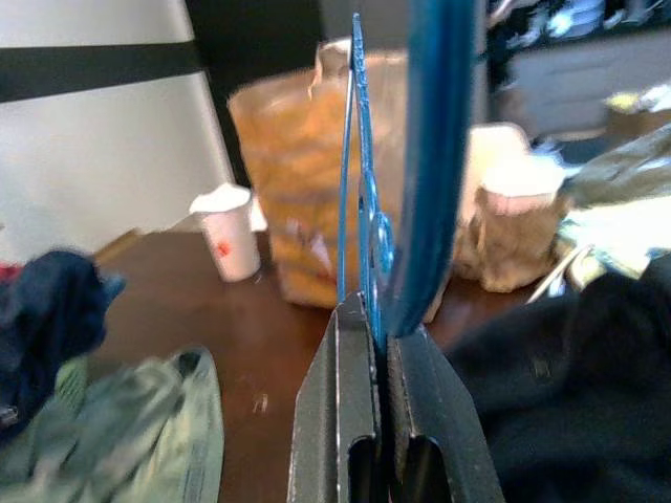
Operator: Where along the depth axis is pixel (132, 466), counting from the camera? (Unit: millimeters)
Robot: ~358 mm.
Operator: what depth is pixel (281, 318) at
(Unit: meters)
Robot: ~0.555 m.
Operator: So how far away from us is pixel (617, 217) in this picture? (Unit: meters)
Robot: ~0.567 m.
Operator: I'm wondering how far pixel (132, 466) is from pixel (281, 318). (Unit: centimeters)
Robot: ~24.1 cm.
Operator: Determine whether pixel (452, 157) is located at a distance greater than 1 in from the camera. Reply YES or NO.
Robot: YES.
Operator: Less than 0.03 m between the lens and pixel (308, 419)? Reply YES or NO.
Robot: NO.
